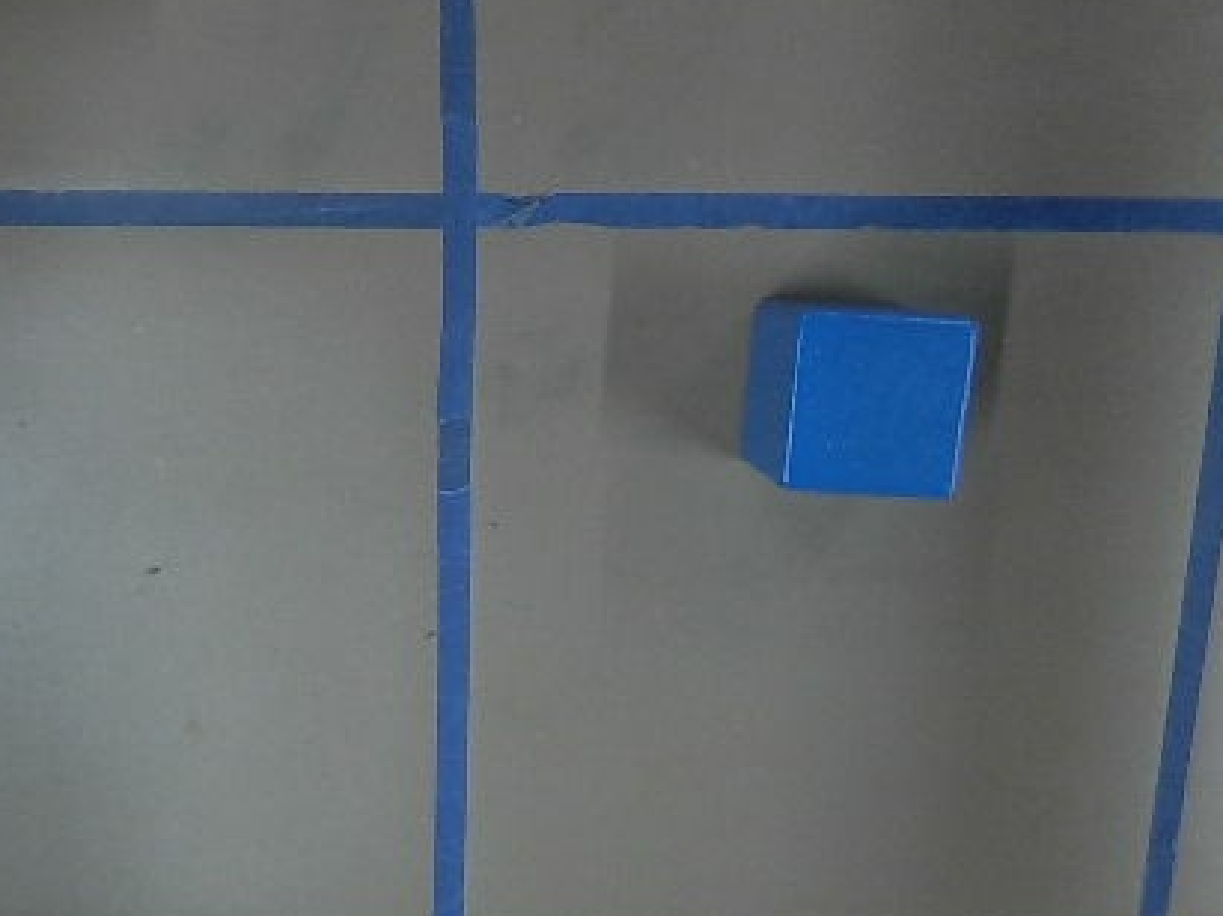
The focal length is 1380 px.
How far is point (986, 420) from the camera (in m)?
0.430
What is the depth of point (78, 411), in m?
0.421
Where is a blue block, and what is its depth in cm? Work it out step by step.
Pixel: (861, 388)
Edge pixels: (747, 390), (966, 410)
Span in the image = sqrt((966 - 747)^2 + (410 - 390)^2) = 220 px
Real span ≈ 6.3 cm
Distance = focal length * real span / span in the image = 1380 * 6.3 / 220 = 39.5 cm
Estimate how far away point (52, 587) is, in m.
0.433
